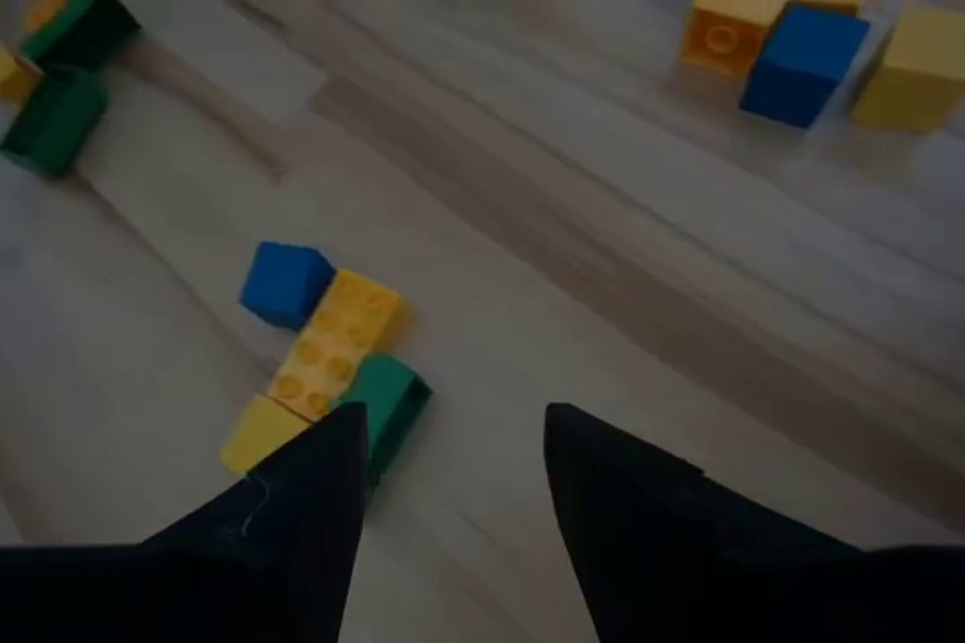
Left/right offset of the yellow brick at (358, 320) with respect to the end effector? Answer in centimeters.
left: 3 centimeters
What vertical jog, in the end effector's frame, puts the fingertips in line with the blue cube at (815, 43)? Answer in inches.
up: 3 inches
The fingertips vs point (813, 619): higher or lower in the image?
higher
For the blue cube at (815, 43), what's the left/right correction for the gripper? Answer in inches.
right: 6 inches
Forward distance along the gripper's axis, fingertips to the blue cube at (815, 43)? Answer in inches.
approximately 6 inches
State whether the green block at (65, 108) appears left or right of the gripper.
left
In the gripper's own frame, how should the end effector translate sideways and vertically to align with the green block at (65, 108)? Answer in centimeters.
left: 21 centimeters, up: 6 centimeters
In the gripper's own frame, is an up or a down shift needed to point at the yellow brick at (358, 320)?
down
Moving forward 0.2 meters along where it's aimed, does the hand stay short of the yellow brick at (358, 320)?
no
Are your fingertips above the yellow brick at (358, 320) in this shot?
no
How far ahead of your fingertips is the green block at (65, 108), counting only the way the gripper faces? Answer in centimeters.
approximately 26 centimeters
